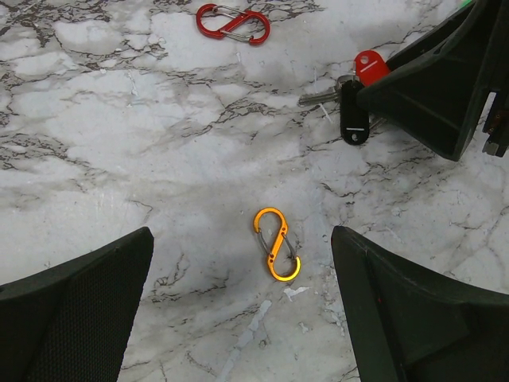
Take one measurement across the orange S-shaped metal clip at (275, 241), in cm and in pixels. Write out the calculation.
Physical size ≈ 5.1 cm
Edge pixels: (264, 209), (290, 280)
Size in the image = √((290 - 264)² + (280 - 209)²) = 76 px
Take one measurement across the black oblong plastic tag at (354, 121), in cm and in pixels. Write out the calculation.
Physical size ≈ 4.8 cm
Edge pixels: (353, 80), (355, 145)
Size in the image = √((355 - 353)² + (145 - 80)²) = 65 px
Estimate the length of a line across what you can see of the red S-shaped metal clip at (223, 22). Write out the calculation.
Physical size ≈ 5.0 cm
Edge pixels: (196, 18), (269, 30)
Size in the image = √((269 - 196)² + (30 - 18)²) = 74 px
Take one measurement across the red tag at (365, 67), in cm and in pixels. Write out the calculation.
Physical size ≈ 2.1 cm
Edge pixels: (356, 74), (382, 58)
Size in the image = √((382 - 356)² + (74 - 58)²) = 31 px
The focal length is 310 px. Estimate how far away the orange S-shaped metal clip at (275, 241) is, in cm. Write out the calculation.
Distance from the camera = focal length · physical size / size in the image = 310 · 5.1 / 76 = 20.8 cm
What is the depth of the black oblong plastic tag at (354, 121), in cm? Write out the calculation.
Distance from the camera = focal length · physical size / size in the image = 310 · 4.8 / 65 = 22.9 cm
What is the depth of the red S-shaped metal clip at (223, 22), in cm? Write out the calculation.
Distance from the camera = focal length · physical size / size in the image = 310 · 5.0 / 74 = 20.9 cm
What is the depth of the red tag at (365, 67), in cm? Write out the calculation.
Distance from the camera = focal length · physical size / size in the image = 310 · 2.1 / 31 = 21.0 cm
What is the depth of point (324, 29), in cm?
23.2
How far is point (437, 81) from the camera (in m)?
0.171
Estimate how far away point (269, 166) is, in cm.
21.7
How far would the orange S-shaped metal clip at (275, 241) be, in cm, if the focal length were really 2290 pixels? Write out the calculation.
Distance from the camera = focal length · physical size / size in the image = 2290 · 5.1 / 76 = 153.7 cm
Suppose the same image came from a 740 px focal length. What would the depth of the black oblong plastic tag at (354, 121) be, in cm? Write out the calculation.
Distance from the camera = focal length · physical size / size in the image = 740 · 4.8 / 65 = 54.6 cm
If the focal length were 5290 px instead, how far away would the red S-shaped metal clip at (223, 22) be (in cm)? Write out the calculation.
Distance from the camera = focal length · physical size / size in the image = 5290 · 5.0 / 74 = 357.4 cm
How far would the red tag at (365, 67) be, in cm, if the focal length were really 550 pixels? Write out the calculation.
Distance from the camera = focal length · physical size / size in the image = 550 · 2.1 / 31 = 37.3 cm
